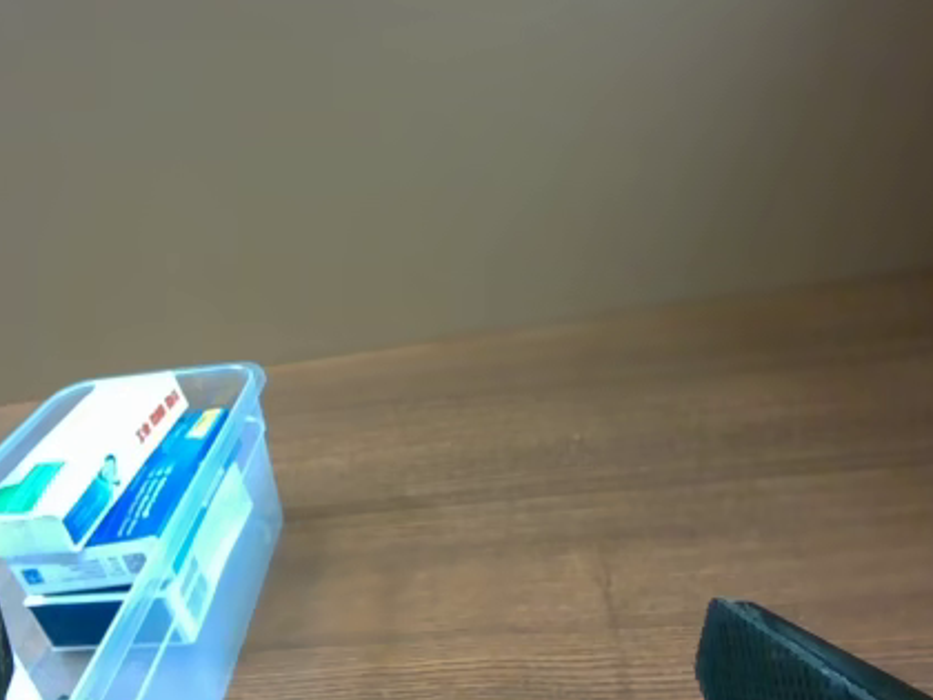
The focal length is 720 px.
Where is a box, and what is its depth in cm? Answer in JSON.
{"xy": [41, 512], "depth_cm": 30.5}
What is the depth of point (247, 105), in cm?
54.6
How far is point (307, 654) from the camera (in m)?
0.34
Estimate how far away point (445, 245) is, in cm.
58.9
